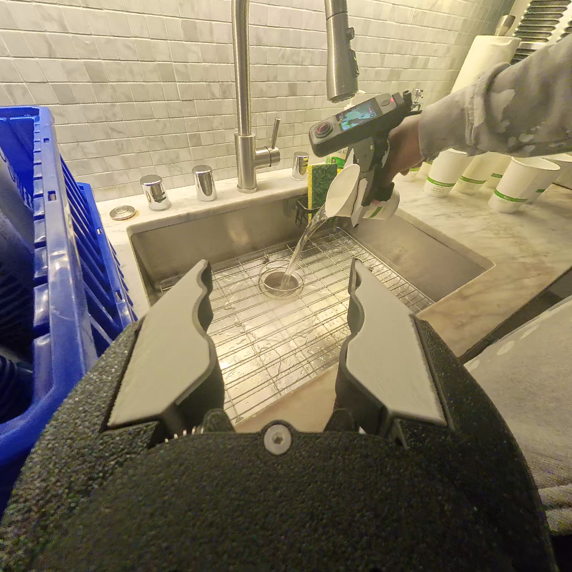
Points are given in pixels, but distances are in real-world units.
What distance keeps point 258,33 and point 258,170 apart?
0.26 metres

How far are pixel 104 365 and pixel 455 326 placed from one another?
0.40 metres

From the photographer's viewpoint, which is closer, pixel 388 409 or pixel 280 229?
pixel 388 409

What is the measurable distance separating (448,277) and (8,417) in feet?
2.16

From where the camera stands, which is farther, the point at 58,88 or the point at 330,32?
the point at 58,88

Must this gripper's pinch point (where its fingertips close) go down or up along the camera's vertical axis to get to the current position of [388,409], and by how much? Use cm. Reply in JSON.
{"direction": "down", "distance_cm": 4.6}

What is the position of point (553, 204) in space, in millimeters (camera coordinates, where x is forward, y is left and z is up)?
(644, -717, 218)

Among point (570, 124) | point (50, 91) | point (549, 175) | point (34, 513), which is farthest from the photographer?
point (549, 175)

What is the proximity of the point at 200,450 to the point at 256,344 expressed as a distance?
458 mm

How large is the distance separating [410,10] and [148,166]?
0.75 m

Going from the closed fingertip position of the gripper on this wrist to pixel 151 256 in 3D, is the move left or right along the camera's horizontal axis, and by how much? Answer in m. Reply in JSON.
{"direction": "left", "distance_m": 0.295}

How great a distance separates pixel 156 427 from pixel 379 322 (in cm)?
7.6

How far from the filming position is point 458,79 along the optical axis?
748 millimetres

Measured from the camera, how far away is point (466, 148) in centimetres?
30.2

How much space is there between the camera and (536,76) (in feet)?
0.78

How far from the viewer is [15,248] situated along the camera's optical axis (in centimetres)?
14.4

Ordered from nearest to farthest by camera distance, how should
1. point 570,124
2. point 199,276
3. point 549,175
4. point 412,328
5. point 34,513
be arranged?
point 34,513, point 412,328, point 199,276, point 570,124, point 549,175

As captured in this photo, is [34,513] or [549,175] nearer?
[34,513]

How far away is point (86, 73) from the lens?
392 millimetres

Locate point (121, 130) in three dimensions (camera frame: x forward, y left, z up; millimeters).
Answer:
(461, 317, 298)

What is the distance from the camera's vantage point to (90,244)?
0.757 ft

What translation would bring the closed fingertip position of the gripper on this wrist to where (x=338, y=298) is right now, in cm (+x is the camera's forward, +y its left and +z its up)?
(44.9, -13.3, -4.5)

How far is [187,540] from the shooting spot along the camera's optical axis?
0.128 feet

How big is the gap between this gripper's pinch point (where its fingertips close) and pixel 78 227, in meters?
0.20

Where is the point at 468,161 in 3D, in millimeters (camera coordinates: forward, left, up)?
(564, -429, 292)

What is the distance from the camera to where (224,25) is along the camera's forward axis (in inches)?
17.43

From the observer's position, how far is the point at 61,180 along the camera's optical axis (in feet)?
0.57
